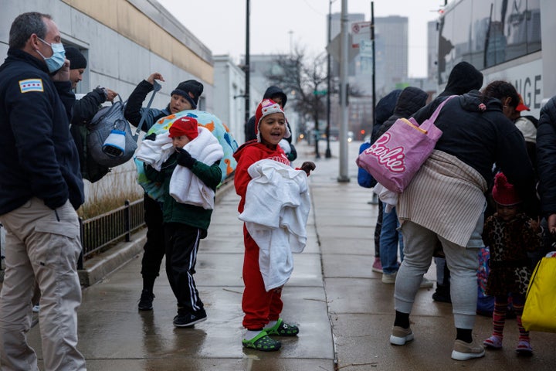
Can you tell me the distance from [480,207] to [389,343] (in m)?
1.20

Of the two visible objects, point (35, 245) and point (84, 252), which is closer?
point (35, 245)

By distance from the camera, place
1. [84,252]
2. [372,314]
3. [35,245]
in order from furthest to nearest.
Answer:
[84,252]
[372,314]
[35,245]

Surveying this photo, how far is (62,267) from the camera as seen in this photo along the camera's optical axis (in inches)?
146

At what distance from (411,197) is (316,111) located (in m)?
41.2

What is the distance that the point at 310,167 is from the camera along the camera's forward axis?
486cm

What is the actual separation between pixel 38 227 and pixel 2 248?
10.6 ft

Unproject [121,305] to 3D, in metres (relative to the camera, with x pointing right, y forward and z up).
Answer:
(-1.36, 5.96, -1.04)

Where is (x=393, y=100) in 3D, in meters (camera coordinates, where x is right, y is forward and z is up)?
(1.11, 6.59, 0.81)

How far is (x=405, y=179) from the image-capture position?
15.2ft

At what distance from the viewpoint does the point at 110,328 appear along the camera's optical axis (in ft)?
17.4

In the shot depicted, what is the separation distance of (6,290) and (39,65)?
1266 mm

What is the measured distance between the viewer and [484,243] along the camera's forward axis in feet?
16.2

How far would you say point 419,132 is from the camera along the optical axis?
4605mm

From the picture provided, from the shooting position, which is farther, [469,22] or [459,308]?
[469,22]

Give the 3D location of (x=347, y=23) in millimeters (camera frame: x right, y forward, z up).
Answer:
(2094, 20578, 4847)

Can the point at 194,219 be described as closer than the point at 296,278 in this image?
Yes

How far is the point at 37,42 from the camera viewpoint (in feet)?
12.3

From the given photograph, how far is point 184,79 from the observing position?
16.3 meters

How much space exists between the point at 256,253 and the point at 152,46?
8.99 m

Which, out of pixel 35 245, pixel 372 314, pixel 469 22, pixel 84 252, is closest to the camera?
pixel 35 245

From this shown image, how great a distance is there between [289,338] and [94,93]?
231 cm

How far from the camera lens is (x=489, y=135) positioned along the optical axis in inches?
179
